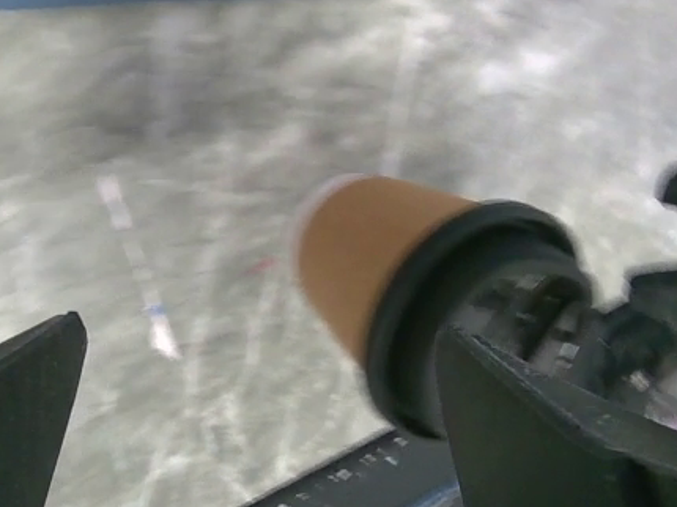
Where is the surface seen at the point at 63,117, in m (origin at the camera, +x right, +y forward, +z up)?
(-0.094, 0.203, 0.047)

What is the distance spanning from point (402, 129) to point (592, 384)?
9.88 inches

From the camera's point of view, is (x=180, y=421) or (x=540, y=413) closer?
(x=540, y=413)

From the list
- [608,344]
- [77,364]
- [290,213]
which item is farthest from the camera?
[608,344]

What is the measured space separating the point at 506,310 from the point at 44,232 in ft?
0.528

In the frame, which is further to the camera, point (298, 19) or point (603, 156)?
point (603, 156)

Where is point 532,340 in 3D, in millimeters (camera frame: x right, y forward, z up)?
(63, 206, -28)

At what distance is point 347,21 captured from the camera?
0.245 metres

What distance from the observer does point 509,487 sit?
0.104 meters

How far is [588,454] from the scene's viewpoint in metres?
0.079

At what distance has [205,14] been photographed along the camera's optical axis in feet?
0.707

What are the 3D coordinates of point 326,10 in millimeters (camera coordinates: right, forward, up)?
(-5, 238, 94)

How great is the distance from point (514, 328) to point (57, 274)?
0.163 m

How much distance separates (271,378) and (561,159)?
0.190 m

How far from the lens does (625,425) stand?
8.9 centimetres

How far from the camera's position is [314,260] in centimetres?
24.5

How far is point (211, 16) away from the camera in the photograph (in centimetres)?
21.7

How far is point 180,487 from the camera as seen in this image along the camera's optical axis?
0.290 m

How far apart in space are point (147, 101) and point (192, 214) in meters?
0.048

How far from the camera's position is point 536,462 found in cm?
9.4

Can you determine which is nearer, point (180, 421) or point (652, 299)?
point (652, 299)

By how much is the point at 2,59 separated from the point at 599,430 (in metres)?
0.195

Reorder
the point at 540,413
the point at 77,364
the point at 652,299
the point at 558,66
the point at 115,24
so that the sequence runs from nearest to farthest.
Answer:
the point at 540,413 → the point at 77,364 → the point at 652,299 → the point at 115,24 → the point at 558,66
